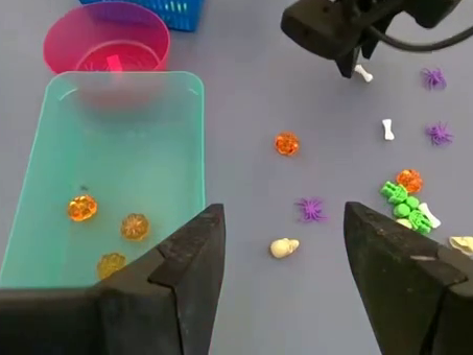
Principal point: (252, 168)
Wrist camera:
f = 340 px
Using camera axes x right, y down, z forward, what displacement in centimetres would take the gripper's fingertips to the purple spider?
(4.6, 2.1, 20.3)
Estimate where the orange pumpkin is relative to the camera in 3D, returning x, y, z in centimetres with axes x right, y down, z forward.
(3.5, -2.1, 34.0)
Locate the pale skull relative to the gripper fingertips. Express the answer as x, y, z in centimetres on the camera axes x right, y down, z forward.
(1.6, 5.2, 17.5)
